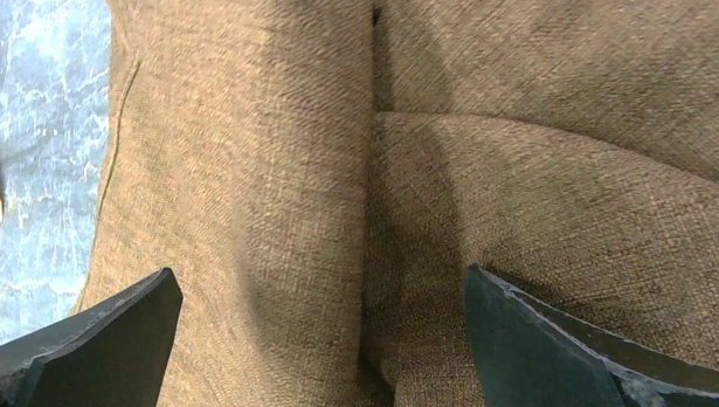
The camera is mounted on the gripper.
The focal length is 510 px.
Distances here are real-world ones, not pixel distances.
[request] Quick check: how far is the point at x=488, y=325 from the point at x=325, y=47? Reply in plain English.
[reply] The 3D distance between the point at x=488, y=325 and the point at x=325, y=47 comes to 3.2 in.
[request] Of the point at x=671, y=232 and the point at x=83, y=192, which one is farther from the camera? Reply in plain English.
[reply] As for the point at x=83, y=192 and the point at x=671, y=232, the farther away is the point at x=83, y=192.
[request] Less than 3 in from the camera: is that where the point at x=325, y=47 is? Return a boolean.
[reply] False
[request] I want to know how far the point at x=488, y=325 is from the camera. Reply in plain English.
[reply] Along the camera's viewing axis, the point at x=488, y=325 is 5.1 in out.
[request] distance from camera to the point at x=614, y=9? Reply in plain English.
[reply] The image puts the point at x=614, y=9 at a depth of 5.5 in.
[request] does the point at x=451, y=82 exceed 4 in in distance from the camera
Return a boolean.
[reply] True
[request] What distance is the point at x=581, y=16 from the camera at? Reply in plain English.
[reply] The camera depth at the point at x=581, y=16 is 5.7 in.
[request] how far is it the point at x=581, y=16 to the point at x=614, y=9
Reply in plain English.
[reply] distance from the point at x=581, y=16 to the point at x=614, y=9 is roughly 0.3 in
